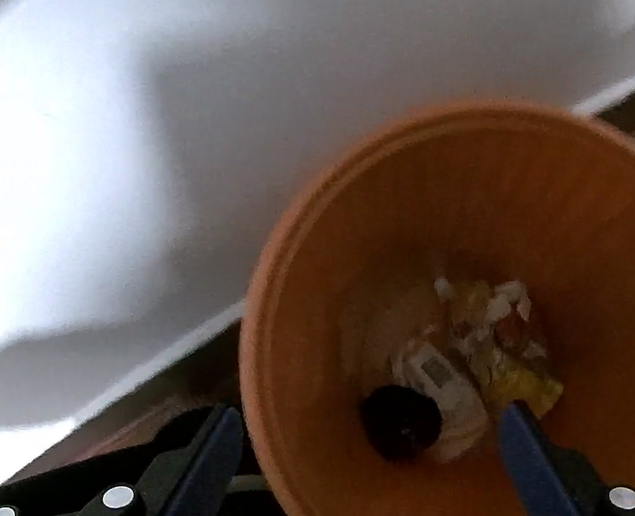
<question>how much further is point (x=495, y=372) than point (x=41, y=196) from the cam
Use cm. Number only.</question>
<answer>19.0</answer>
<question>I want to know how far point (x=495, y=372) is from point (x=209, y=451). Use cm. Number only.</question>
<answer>31.1</answer>
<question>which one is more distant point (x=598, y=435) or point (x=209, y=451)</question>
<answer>point (x=598, y=435)</answer>
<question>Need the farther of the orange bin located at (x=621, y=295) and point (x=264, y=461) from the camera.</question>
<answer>orange bin located at (x=621, y=295)</answer>
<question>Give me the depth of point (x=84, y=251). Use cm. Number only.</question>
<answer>19.5</answer>
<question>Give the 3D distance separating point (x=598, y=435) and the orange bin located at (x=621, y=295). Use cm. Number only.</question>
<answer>10.2</answer>
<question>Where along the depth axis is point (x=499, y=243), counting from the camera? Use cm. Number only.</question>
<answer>32.1</answer>
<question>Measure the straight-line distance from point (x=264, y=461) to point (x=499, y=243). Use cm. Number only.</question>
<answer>24.8</answer>
